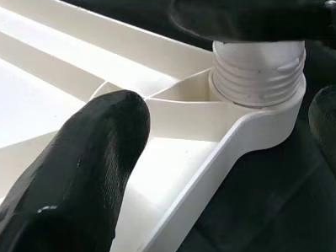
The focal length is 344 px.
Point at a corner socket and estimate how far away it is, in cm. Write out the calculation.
Location: (256, 81)
Endpoints: (209, 75), (303, 75)
Size in the image = 303 - 209 = 94 px
True size: about 5.1 cm
Depth = focal length * true size / size in the image = 344 * 5.1 / 94 = 18.7 cm
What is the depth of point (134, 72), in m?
0.244
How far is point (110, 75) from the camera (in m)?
0.241
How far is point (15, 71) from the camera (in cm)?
25.2
